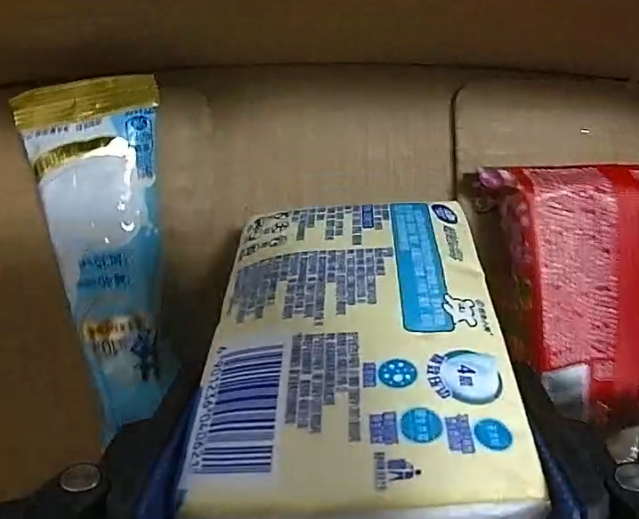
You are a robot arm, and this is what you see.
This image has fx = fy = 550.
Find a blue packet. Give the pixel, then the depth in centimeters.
(101, 244), 14.5 cm
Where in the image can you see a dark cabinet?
This image doesn't seem to have a dark cabinet in it.
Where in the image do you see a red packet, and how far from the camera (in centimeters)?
(599, 271), 15.7 cm
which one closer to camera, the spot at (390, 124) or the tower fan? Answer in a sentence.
The camera can't see the tower fan from here.
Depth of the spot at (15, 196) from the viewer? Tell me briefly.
16.9 cm from the camera.
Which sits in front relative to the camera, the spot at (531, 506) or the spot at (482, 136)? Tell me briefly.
Looks like the spot at (531, 506).
